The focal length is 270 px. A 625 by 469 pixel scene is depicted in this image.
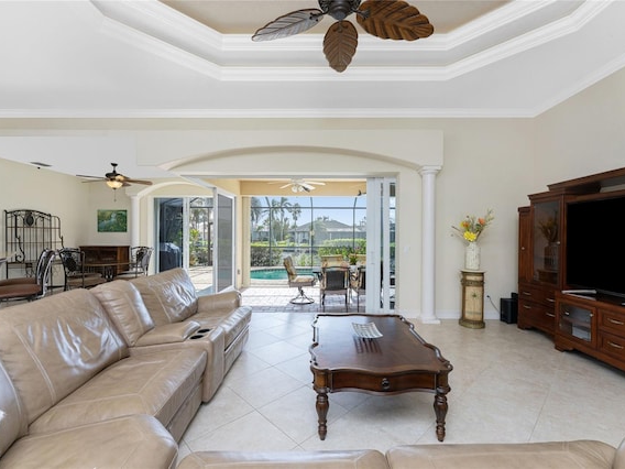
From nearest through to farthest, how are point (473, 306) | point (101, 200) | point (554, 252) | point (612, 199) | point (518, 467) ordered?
point (518, 467) → point (612, 199) → point (554, 252) → point (473, 306) → point (101, 200)

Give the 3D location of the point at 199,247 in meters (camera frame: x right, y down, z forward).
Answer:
(-3.60, 0.41, 8.97)

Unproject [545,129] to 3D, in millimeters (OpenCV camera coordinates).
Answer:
(3623, -1632, 4120)

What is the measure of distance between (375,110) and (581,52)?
242 cm

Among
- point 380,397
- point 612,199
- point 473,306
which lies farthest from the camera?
point 473,306

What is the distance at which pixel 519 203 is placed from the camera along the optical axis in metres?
4.33

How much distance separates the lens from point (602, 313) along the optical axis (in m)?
2.66

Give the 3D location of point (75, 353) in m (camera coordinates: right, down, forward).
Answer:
(-1.46, 0.74, 1.75)

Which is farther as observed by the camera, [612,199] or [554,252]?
[554,252]

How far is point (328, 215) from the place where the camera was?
9.71m

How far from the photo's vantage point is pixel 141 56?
316cm

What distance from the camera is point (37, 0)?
7.95 ft

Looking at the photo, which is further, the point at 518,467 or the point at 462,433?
the point at 462,433

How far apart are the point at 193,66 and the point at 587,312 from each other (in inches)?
208

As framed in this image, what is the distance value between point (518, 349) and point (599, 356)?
0.71m

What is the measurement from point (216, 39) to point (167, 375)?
340 cm

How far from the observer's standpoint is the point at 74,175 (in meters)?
7.64

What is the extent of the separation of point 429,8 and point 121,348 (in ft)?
13.6

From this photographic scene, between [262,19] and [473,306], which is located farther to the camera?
[473,306]

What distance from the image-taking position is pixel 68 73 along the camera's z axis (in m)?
3.46

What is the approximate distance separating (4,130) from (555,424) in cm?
775

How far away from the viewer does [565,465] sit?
41.8 inches

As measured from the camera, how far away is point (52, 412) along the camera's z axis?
1453 millimetres
